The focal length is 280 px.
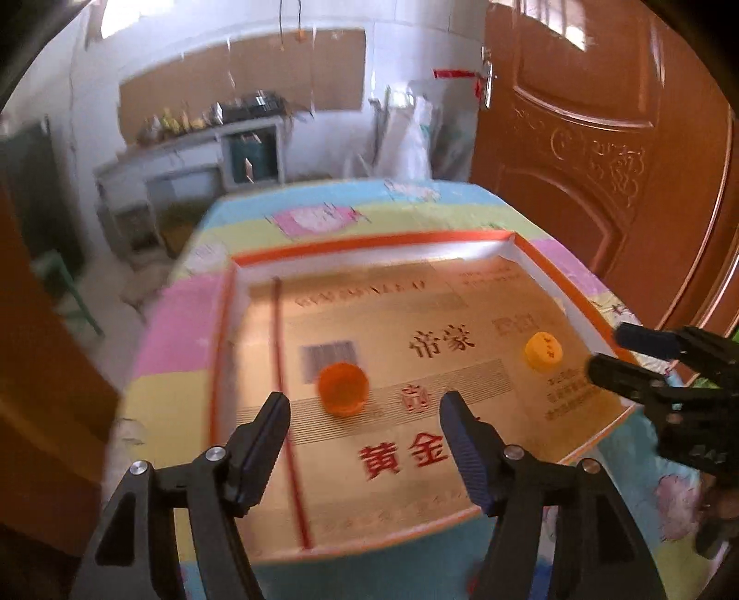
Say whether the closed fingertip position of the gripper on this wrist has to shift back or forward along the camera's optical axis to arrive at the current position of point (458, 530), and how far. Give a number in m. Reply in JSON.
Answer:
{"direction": "back", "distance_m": 0.019}

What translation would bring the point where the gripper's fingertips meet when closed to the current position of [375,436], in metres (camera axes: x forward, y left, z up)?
(0.020, -0.005, -0.029)

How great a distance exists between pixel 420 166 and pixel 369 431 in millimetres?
1350

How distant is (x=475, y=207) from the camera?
1.389ft

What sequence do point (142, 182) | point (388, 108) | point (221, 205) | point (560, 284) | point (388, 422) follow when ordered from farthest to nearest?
point (388, 108)
point (142, 182)
point (221, 205)
point (560, 284)
point (388, 422)

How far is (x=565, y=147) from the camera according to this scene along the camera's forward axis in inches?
18.54

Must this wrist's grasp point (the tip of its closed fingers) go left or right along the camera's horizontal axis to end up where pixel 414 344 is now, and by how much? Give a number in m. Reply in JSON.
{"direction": "right", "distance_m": 0.034}

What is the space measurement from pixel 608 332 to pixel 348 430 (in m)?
0.225

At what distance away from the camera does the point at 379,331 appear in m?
0.204

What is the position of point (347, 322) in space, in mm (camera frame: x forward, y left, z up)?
(210, 15, 0)

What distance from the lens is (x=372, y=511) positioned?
120 millimetres

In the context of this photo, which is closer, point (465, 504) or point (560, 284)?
point (465, 504)

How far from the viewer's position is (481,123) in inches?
29.25

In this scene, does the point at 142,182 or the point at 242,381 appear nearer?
the point at 242,381

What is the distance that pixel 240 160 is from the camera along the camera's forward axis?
1273 millimetres

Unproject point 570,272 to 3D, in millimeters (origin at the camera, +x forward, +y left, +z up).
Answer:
(295, -264, 65)

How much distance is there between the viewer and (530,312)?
22.4 cm

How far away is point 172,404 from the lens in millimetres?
152

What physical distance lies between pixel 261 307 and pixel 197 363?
7.1 cm

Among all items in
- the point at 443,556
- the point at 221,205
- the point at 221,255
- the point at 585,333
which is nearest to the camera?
the point at 443,556

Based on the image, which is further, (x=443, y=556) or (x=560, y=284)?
(x=560, y=284)

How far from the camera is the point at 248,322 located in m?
0.208

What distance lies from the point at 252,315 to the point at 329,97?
1899mm

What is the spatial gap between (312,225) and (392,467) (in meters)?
0.298

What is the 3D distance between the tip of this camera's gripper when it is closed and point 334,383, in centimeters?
3.2

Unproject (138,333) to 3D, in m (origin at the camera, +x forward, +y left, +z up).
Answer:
(1.036, 1.098, -0.054)

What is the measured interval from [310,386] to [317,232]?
21.7 centimetres
